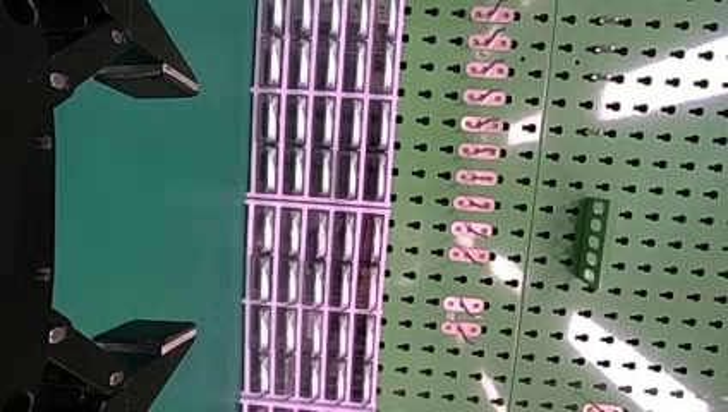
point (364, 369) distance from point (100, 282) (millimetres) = 414
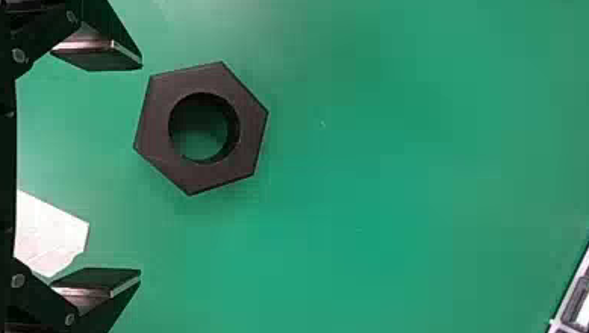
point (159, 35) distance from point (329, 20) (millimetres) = 161
